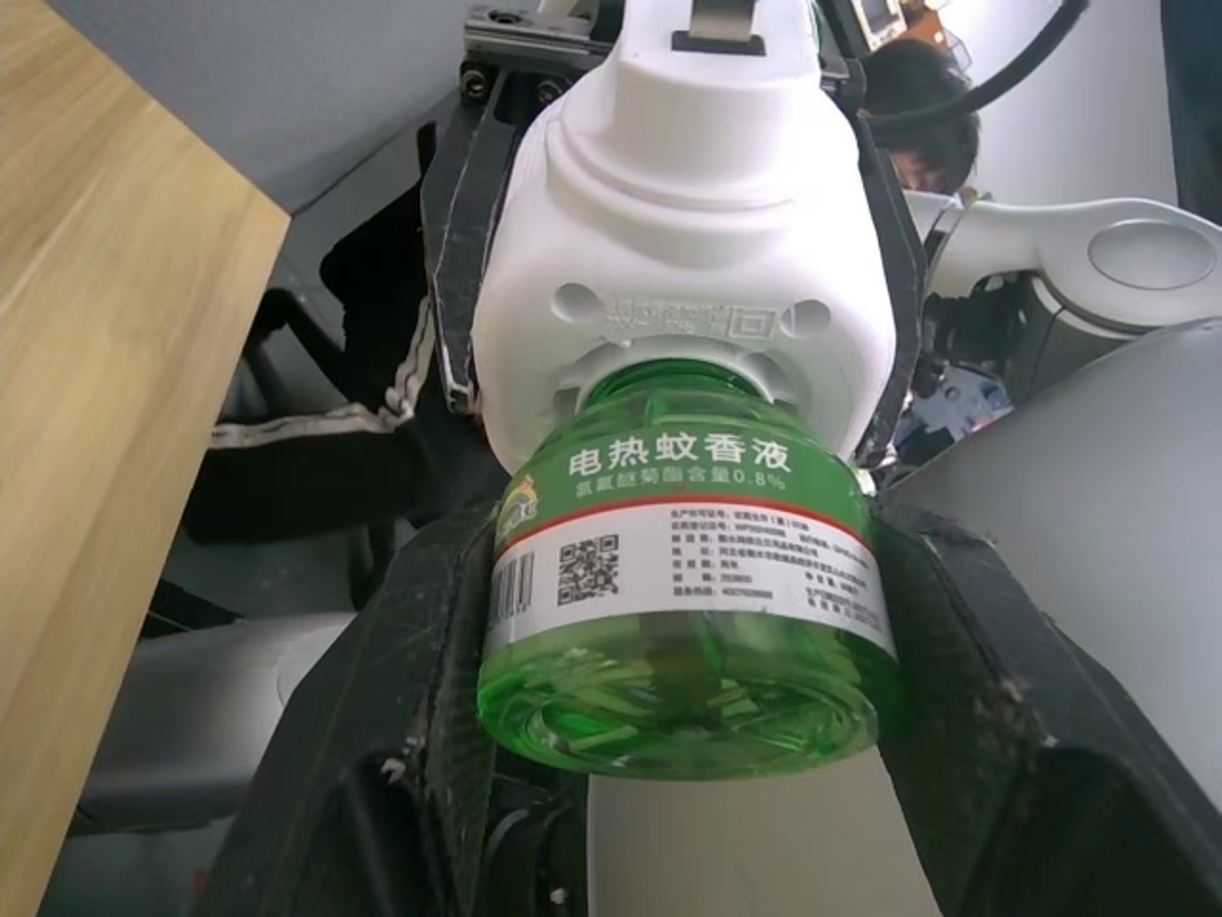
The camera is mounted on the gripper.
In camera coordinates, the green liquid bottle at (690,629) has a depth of 2.4 in.
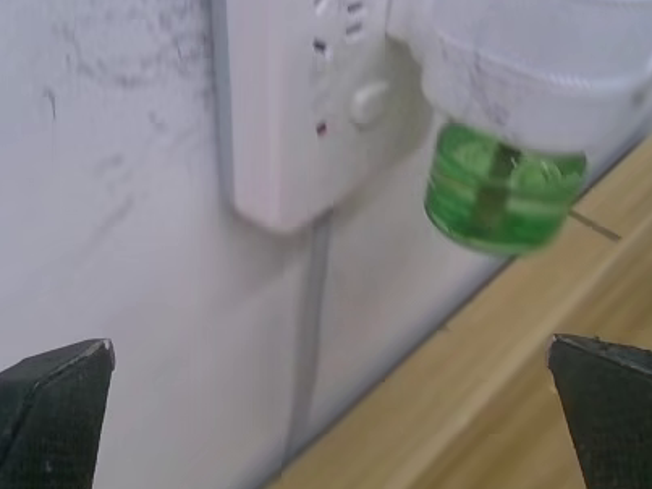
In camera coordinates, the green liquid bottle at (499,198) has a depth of 7.4 in.
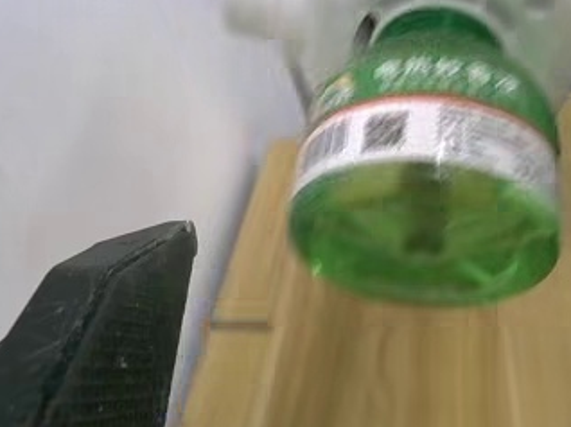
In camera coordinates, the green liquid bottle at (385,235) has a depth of 3.8 in.
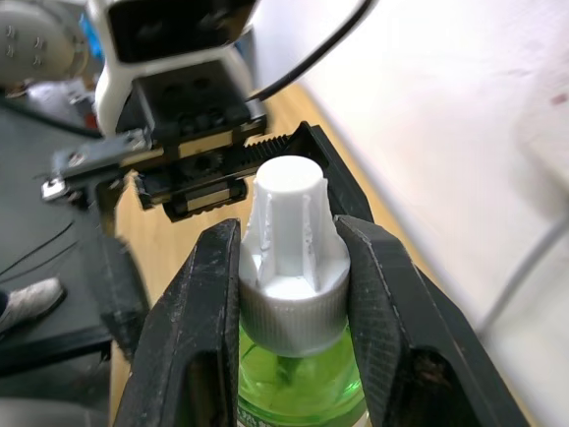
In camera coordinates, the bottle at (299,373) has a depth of 3.7 in.
